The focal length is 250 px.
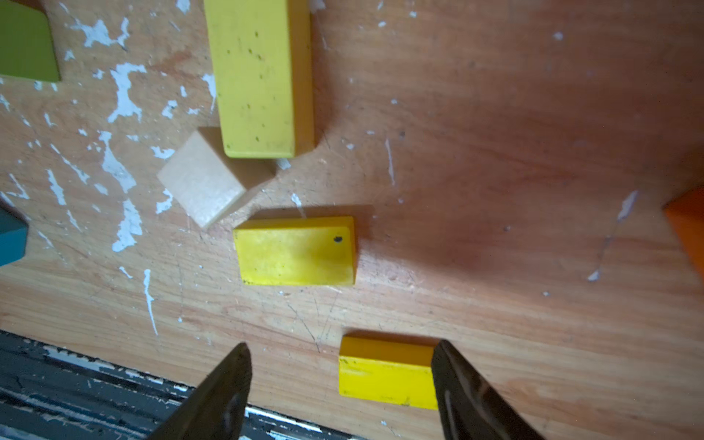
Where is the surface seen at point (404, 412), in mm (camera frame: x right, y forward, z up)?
(39, 163, -121)

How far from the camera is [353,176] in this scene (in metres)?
0.12

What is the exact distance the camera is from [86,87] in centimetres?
12.9

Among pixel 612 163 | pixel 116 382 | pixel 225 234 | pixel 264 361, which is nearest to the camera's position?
pixel 612 163

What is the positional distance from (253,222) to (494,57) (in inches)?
5.12

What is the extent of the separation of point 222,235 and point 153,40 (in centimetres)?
9.5

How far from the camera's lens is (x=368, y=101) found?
111 millimetres

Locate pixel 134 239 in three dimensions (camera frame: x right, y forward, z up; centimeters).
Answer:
(-13.1, 15.3, -1.4)

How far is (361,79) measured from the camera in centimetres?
10.9

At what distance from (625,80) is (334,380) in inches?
7.94

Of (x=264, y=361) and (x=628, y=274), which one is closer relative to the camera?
(x=628, y=274)

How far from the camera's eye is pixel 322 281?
125 millimetres

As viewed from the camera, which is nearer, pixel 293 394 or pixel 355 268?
pixel 355 268

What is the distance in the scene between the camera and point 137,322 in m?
0.17

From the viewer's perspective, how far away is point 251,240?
4.89 inches

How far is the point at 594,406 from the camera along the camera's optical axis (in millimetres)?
139

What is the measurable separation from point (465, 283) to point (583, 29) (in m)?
0.11

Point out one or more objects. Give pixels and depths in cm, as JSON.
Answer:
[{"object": "long bar", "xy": [263, 77], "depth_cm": 8.7}]
